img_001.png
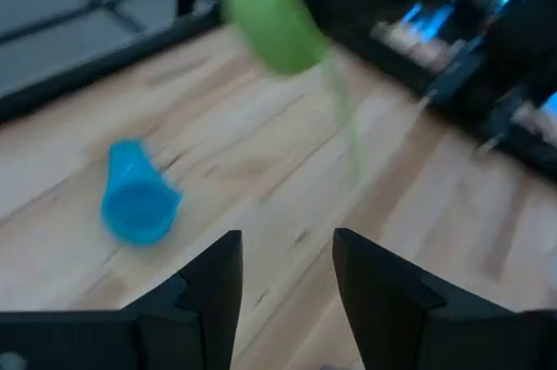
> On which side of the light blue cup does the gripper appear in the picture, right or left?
right
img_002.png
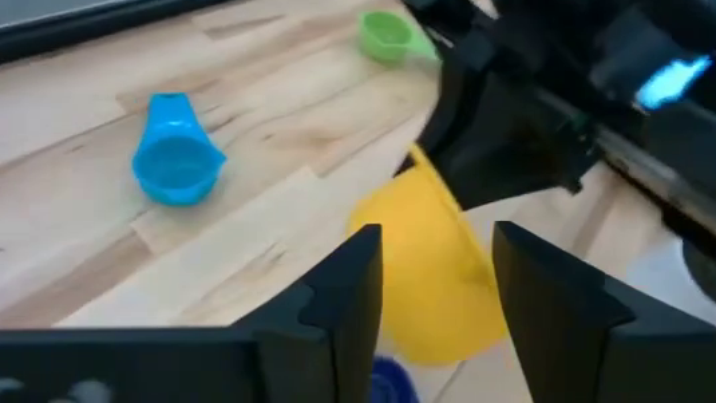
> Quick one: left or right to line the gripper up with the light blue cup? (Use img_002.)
left
